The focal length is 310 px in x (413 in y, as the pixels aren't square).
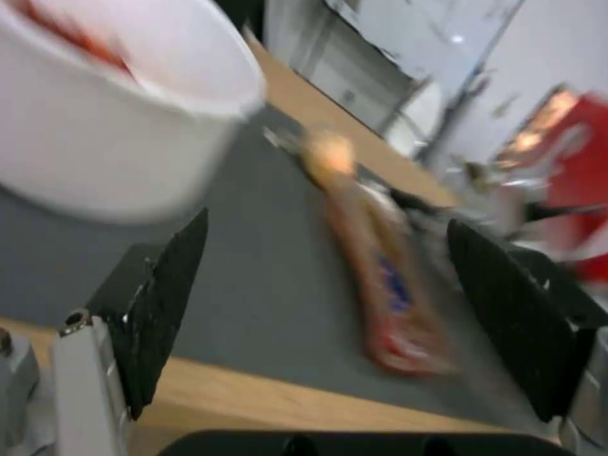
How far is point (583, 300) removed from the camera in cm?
7.7

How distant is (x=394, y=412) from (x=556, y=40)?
13.919 feet

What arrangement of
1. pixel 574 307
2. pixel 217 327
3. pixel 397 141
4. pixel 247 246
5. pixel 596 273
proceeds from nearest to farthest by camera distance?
1. pixel 574 307
2. pixel 217 327
3. pixel 247 246
4. pixel 596 273
5. pixel 397 141

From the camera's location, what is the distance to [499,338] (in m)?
0.09

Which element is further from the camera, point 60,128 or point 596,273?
point 596,273

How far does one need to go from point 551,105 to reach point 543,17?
7.752 feet

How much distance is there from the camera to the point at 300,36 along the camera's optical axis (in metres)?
2.95

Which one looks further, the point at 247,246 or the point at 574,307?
the point at 247,246

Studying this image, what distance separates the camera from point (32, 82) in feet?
0.50

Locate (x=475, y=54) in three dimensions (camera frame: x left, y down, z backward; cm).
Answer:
(-178.4, -135.1, -323.0)

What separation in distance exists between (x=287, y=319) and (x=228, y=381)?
0.07 meters

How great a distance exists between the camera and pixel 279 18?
2.85 metres

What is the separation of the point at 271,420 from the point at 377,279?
6.15 inches

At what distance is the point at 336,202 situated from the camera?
0.40 metres

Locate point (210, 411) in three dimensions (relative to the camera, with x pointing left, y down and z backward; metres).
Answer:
(0.057, 0.084, -0.190)

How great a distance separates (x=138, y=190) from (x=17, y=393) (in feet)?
0.54

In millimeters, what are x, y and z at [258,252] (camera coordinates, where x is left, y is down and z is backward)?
(43, 17, -297)

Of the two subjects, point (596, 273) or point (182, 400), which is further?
point (596, 273)

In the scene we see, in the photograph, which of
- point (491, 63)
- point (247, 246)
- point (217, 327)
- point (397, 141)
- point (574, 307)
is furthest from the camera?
point (491, 63)

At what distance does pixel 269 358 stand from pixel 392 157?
685 mm

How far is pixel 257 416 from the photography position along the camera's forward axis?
8.08 inches

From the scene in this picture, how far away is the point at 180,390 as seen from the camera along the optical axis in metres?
0.19

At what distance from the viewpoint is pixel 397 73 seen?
3.30 m
